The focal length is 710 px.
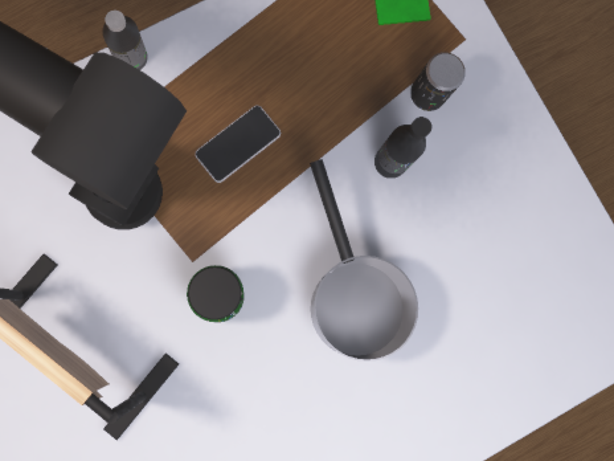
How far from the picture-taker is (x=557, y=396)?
4.116 feet

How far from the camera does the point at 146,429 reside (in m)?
1.190

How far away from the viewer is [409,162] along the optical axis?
1155 millimetres

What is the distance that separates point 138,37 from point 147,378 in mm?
562

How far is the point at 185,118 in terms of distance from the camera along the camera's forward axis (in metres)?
1.263

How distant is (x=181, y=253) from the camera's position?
1.233 m

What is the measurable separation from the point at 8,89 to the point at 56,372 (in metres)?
0.404

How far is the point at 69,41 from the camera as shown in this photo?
2.176 meters

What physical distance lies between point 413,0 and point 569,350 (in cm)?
68.9

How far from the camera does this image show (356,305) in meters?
1.242

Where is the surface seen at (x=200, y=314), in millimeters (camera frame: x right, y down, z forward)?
(-162, 128, 1085)

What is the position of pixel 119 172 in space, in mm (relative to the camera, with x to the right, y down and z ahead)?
(-166, -51, 632)

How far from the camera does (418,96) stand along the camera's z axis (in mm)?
1258

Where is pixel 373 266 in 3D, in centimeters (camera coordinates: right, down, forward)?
(11.7, 6.4, 125.3)

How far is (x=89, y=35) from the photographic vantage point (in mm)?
2184

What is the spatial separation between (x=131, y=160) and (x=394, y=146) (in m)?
0.582
